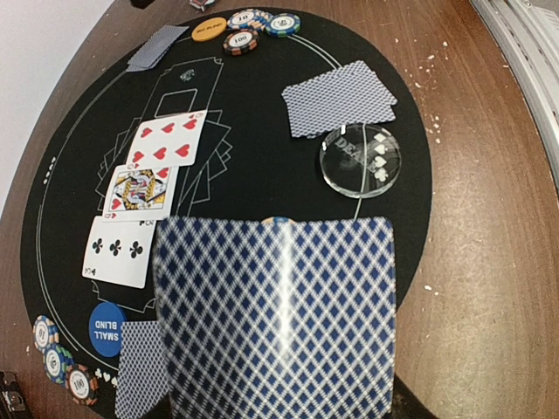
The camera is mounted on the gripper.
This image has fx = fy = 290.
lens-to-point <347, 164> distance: 209 millimeters
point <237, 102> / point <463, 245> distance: 226 millimeters
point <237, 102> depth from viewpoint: 259 millimeters
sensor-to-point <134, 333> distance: 201 millimeters
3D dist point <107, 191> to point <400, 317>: 284 millimeters
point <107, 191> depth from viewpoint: 260 millimeters
